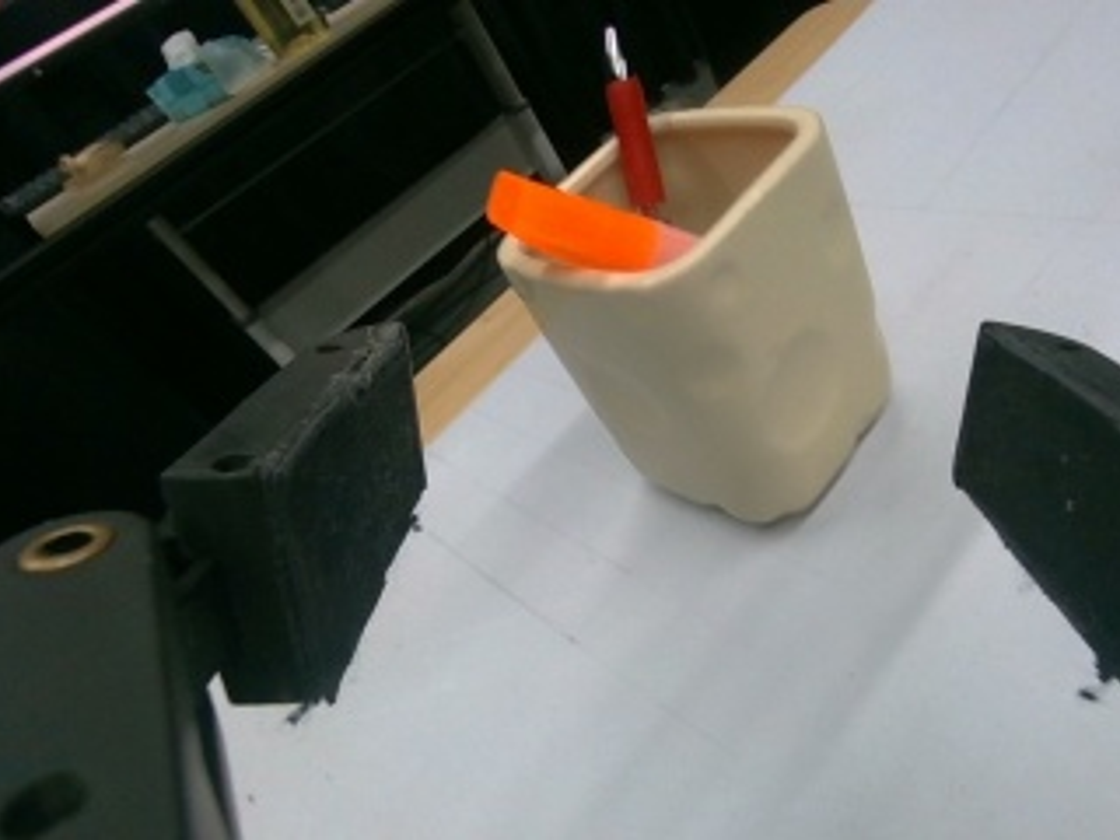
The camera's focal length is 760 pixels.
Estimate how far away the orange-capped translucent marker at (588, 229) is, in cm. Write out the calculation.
Real size ~ 1.6 cm
Edge pixels: (577, 263), (597, 203)
Apparent size = sqrt((597 - 577)**2 + (263 - 203)**2) = 63 px
Distance from the camera = focal length * real size / apparent size = 760 * 1.6 / 63 = 19.3 cm
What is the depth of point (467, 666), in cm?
26.6
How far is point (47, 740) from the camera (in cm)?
5.0
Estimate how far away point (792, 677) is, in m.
0.215
